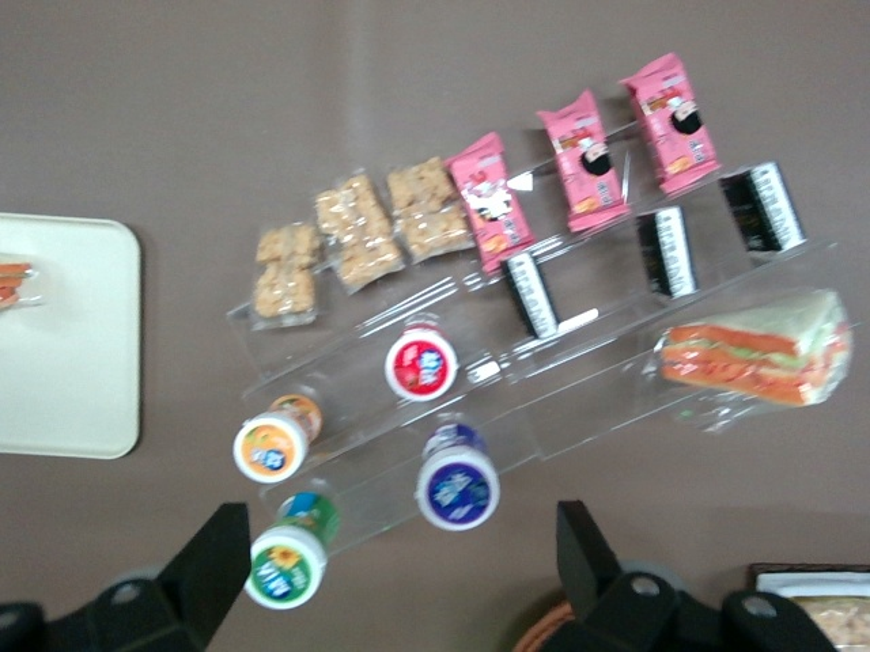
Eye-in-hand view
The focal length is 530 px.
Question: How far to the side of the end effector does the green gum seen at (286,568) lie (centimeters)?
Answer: left 10.0cm

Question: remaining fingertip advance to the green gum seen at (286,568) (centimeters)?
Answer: 19.4cm

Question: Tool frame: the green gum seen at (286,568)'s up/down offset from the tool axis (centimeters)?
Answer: down 14.3cm

